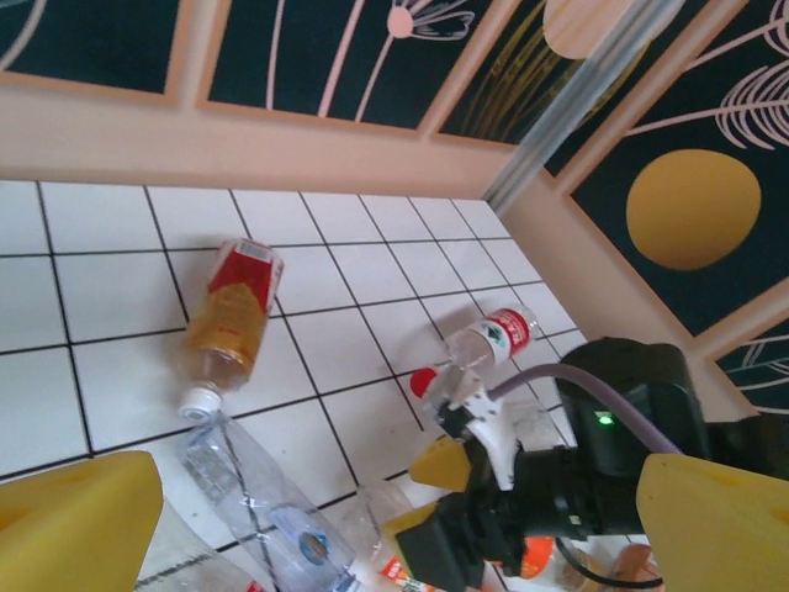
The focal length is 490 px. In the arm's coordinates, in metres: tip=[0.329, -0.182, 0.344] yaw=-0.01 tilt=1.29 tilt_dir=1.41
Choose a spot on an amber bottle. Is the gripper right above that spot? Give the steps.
Amber bottle: at (228, 315)
Where the gripper would land: below the picture
Error right in the picture ≈ -0.028 m
Error up in the picture ≈ 0.248 m
Picture right, in the arm's axes = (cos(yaw), sin(yaw)) = (cos(-0.01), sin(-0.01)) = (1.000, -0.010)
Picture up, in the arm's axes = (-sin(yaw), cos(yaw)) = (0.010, 1.000)
Move = error right · picture right + error up · picture up = -0.028 · (1.000, -0.010) + 0.248 · (0.010, 1.000) = (-0.026, 0.248) m
Goal = tip + move = (0.329, -0.182) + (-0.026, 0.248) = (0.303, 0.066) m
Distance to move = √((-0.026)² + 0.248²) = 0.249 m
Lined up (within 0.02 m)? 0.249 ≥ 0.02, so no
